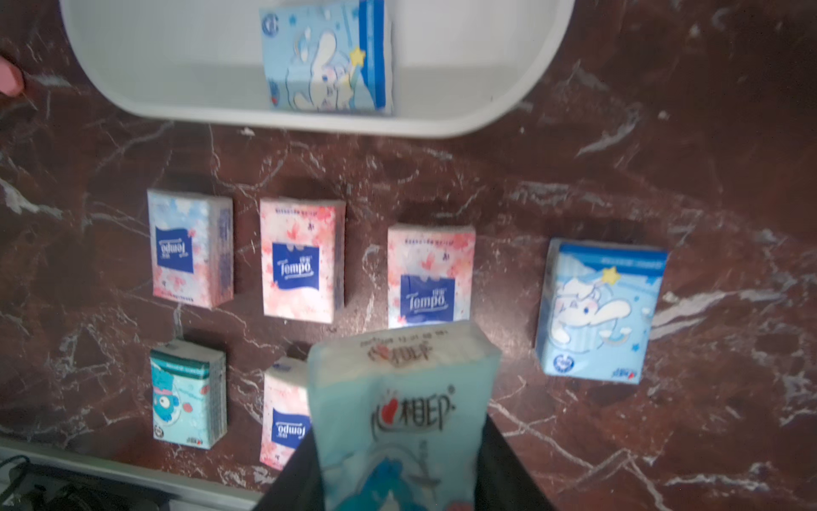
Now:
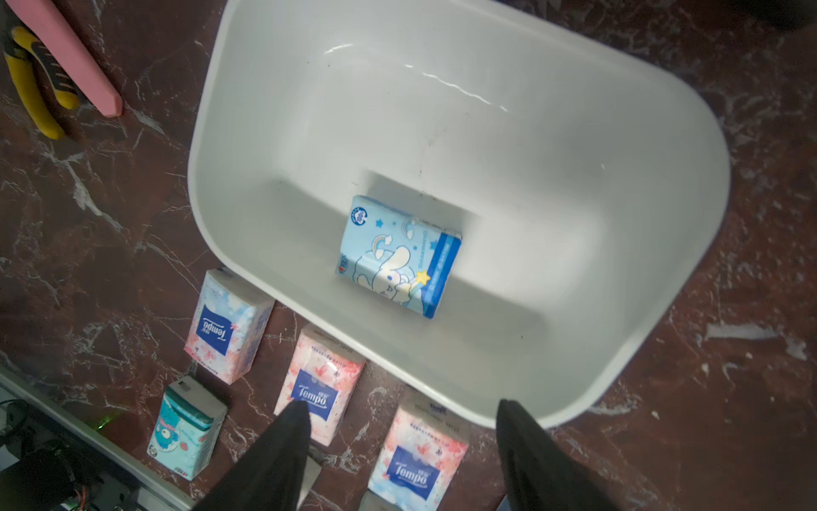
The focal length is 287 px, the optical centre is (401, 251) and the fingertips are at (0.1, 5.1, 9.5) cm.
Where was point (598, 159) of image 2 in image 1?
out of view
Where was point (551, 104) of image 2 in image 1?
out of view
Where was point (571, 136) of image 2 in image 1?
out of view
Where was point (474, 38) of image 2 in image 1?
out of view
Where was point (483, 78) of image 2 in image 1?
out of view
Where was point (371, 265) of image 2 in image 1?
[301, 75]
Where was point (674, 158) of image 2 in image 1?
out of view
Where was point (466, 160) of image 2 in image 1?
out of view
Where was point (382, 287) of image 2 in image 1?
[321, 95]
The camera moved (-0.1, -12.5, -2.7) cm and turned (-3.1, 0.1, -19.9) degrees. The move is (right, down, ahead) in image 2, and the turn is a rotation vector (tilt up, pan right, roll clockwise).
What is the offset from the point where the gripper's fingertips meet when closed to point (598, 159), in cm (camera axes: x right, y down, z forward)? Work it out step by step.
Same point in image 1: out of view, so can't triangulate
Depth by eye: about 16.8 cm
Right of the camera: about 11.5 cm
Down from the camera: about -5.0 cm
Offset = (right, down, depth) - fingertips = (11.5, -5.0, 16.8) - (0.1, 5.1, 9.5) = (11.4, -10.1, 7.3) cm
Is that point where the fingertips would close? no
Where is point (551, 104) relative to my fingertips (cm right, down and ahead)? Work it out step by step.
Same point in image 1: out of view, so can't triangulate
Depth by eye: about 15.2 cm
Right of the camera: about 8.0 cm
Down from the camera: about -7.3 cm
Offset = (right, down, depth) - fingertips = (8.0, -7.3, 15.2) - (0.1, 5.1, 9.5) = (7.9, -12.4, 5.7) cm
Is that point where the fingertips would close? no
